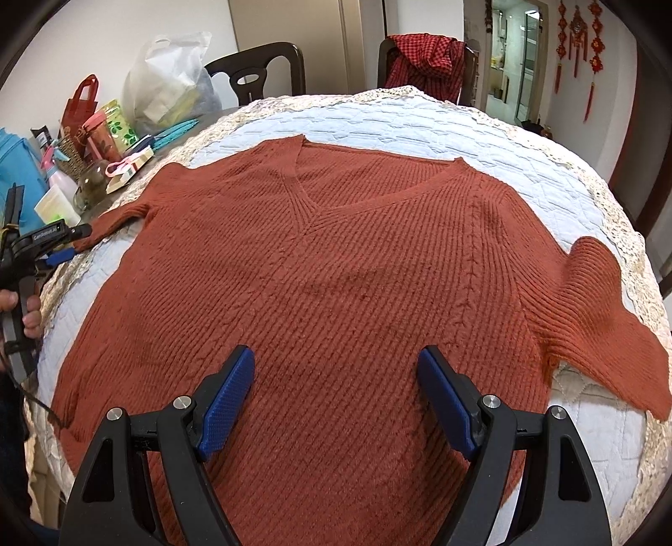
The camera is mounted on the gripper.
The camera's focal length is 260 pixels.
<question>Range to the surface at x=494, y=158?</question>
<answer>Close to 24.0 cm.</answer>
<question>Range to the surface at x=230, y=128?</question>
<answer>Close to 38.4 cm.</answer>
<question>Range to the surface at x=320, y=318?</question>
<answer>Close to 13.5 cm.</answer>
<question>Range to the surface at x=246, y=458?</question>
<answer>Close to 9.2 cm.</answer>
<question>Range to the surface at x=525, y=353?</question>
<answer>Close to 10.4 cm.</answer>
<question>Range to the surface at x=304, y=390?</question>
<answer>Close to 11.2 cm.</answer>
